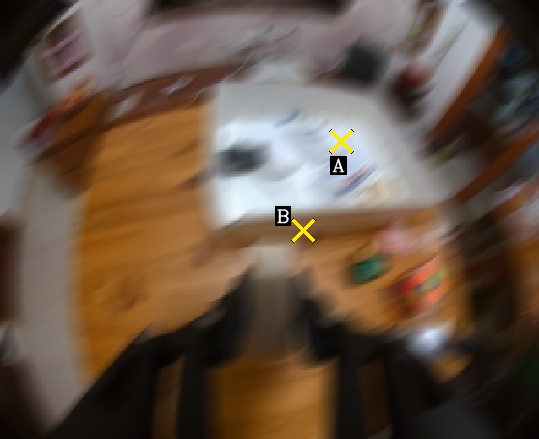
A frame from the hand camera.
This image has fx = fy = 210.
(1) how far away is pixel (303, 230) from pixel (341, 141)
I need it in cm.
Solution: The vector from pixel (341, 141) to pixel (303, 230) has a length of 21.4 cm.
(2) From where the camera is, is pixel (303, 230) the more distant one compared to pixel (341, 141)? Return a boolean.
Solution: False
